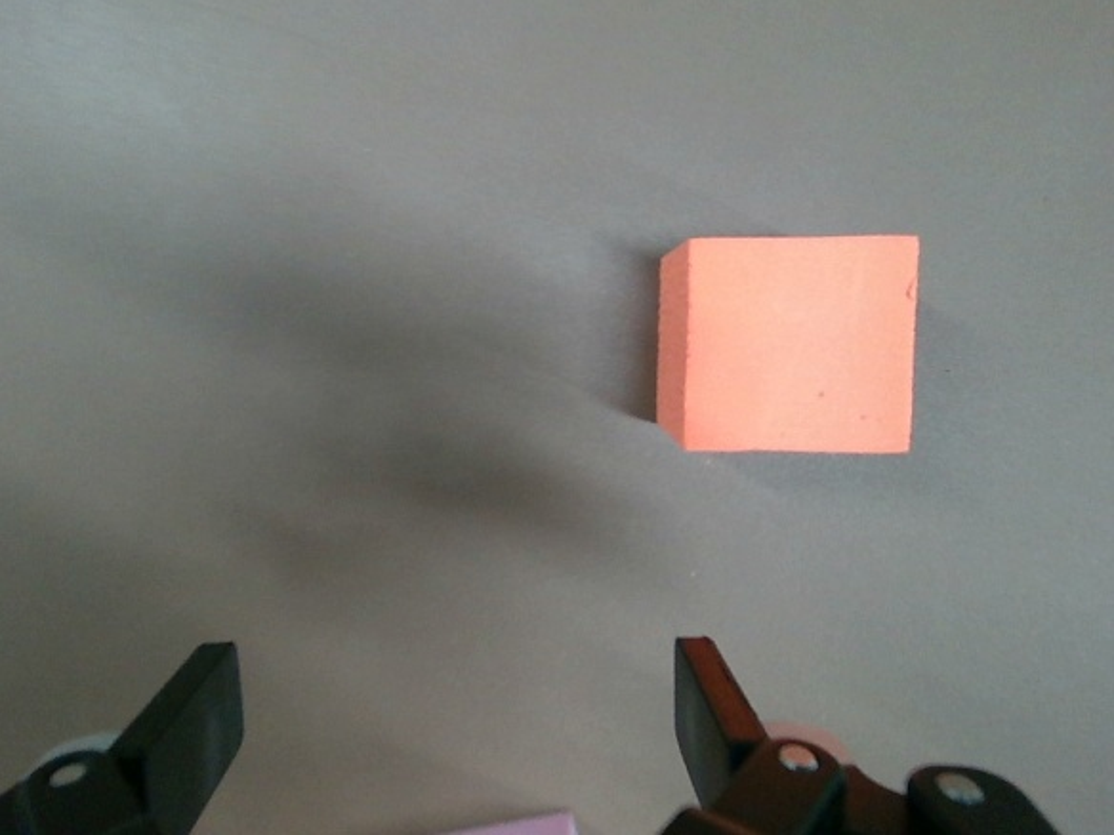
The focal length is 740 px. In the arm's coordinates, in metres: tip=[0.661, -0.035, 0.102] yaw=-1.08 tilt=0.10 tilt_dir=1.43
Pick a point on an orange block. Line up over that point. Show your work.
Orange block: at (790, 344)
Where the gripper would land: (498, 527)
Error right in the image: about 0.086 m
Error up in the image: about 0.066 m
Image right, in the arm's axes = (cos(yaw), sin(yaw)) = (cos(-1.08), sin(-1.08)) = (0.471, -0.882)
Image up, in the arm's axes = (-sin(yaw), cos(yaw)) = (0.882, 0.471)
Move = error right * image right + error up * image up = 0.086 * (0.471, -0.882) + 0.066 * (0.882, 0.471) = (0.099, -0.045) m
Target = tip + move = (0.661, -0.035) + (0.099, -0.045) = (0.760, -0.080) m
Length of the move = sqrt(0.099^2 + (-0.045)^2) = 0.109 m
Lined up to begin with (within 0.02 m)? 0.109 >= 0.02, so no
